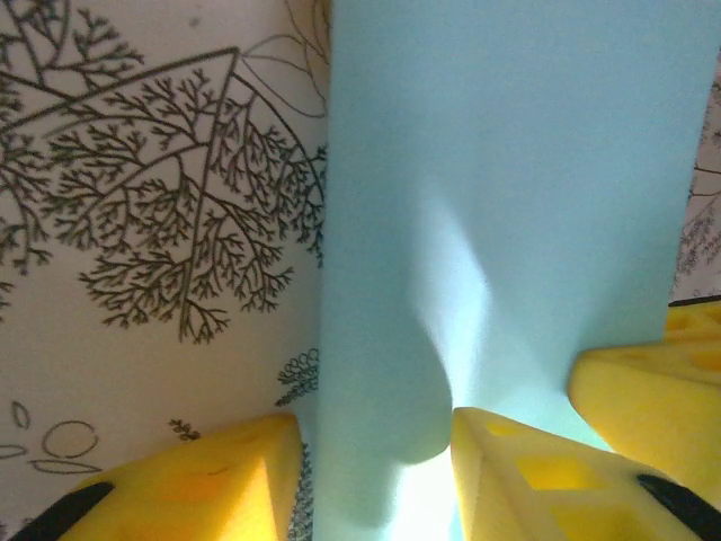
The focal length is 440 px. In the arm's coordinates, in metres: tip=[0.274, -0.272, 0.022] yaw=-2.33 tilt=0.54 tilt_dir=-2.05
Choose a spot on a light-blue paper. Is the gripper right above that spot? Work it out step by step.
Light-blue paper: pixel (514, 138)
Where the gripper would land: (372, 431)
Offset right in the image ≈ 0.028 m
Offset up in the image ≈ 0.059 m
Image right, in the arm's axes = (cos(yaw), sin(yaw)) = (cos(-2.33), sin(-2.33)) = (-0.688, -0.725)
Image up, in the arm's axes = (-sin(yaw), cos(yaw)) = (0.725, -0.688)
Move = offset right · image right + offset up · image up = 0.028 · (-0.688, -0.725) + 0.059 · (0.725, -0.688) = (0.024, -0.061) m
Goal = tip + move = (0.274, -0.272) + (0.024, -0.061) = (0.298, -0.333) m
Length of the move = √(0.024² + (-0.061)²) = 0.066 m
Lined up (within 0.02 m)? 0.066 ≥ 0.02, so no
